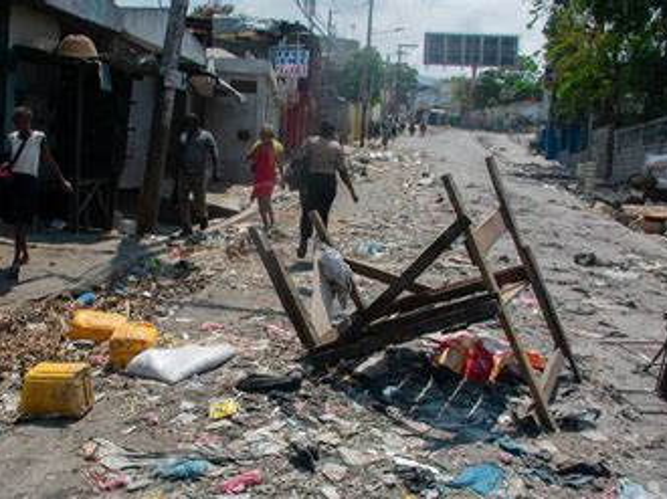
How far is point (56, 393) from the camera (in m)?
4.516
